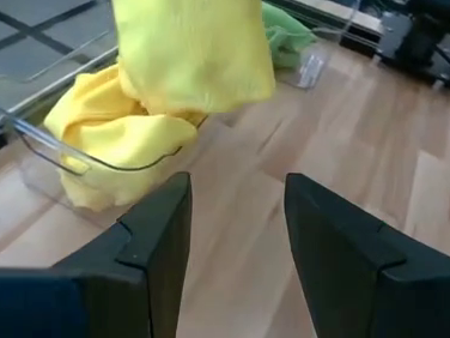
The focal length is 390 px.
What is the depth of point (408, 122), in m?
0.571
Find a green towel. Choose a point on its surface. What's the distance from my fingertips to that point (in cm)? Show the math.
Where the fingertips would meet: at (243, 193), depth ≈ 11.0 cm
Green towel: at (289, 36), depth ≈ 56.7 cm
Ahead = object depth - fingertip depth = 56.7 - 11.0 = 45.7 cm
Right of the fingertips ≈ 11.0 cm
Down from the fingertips ≈ -14.9 cm
Distance = sqrt(ahead^2 + right^2 + down^2) = sqrt(45.7^2 + 11.0^2 + (-14.9)^2) = 49.3 cm
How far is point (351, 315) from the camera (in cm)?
6.8
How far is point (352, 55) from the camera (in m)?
0.696
